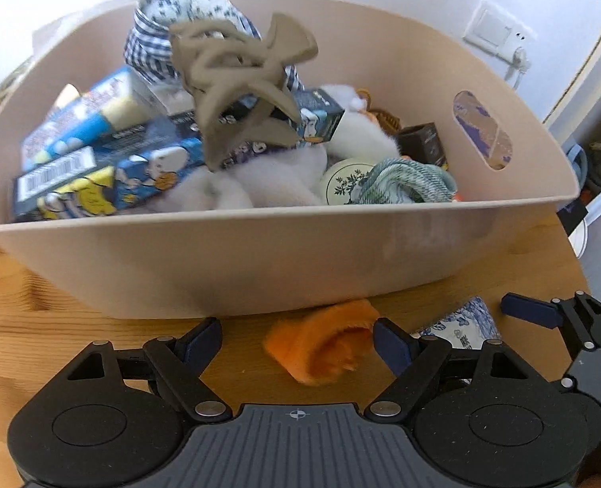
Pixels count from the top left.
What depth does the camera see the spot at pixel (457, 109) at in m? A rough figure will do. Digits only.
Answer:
0.20
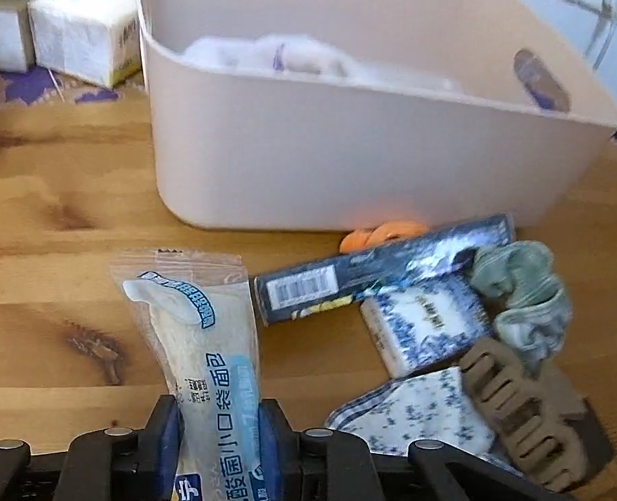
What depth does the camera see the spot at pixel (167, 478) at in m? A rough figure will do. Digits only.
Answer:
0.09
